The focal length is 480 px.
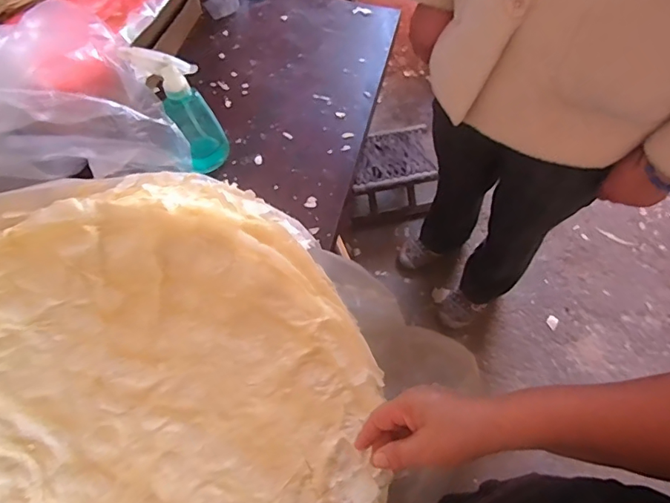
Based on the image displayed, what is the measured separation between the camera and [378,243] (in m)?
1.564

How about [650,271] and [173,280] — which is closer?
[173,280]

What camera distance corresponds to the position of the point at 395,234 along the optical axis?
1563 millimetres

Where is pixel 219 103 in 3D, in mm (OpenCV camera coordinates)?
(-189, -244, 796)

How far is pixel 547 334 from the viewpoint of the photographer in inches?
54.66

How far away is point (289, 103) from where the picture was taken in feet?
2.630

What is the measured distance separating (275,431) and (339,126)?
0.486m

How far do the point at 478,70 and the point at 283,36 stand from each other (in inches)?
16.81

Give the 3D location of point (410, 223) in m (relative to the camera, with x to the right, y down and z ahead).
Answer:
(0.244, -0.091, 1.556)

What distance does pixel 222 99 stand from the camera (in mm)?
803

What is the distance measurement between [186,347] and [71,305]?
14.1 centimetres

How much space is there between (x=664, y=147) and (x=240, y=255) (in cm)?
55.9

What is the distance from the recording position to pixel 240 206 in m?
0.551

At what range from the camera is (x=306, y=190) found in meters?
0.713

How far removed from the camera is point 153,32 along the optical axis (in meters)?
0.763

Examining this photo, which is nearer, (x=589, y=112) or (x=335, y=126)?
(x=589, y=112)

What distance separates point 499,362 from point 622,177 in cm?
80.0

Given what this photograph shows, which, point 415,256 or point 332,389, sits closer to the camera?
point 332,389

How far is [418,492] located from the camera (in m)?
0.503

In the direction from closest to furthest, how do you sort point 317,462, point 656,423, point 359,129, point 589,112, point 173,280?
1. point 656,423
2. point 317,462
3. point 173,280
4. point 589,112
5. point 359,129

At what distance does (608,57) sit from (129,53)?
1.849ft

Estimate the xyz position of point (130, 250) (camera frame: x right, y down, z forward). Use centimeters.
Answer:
(-22.6, -0.2, 53.8)

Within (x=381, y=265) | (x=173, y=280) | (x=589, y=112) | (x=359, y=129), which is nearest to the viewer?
(x=173, y=280)
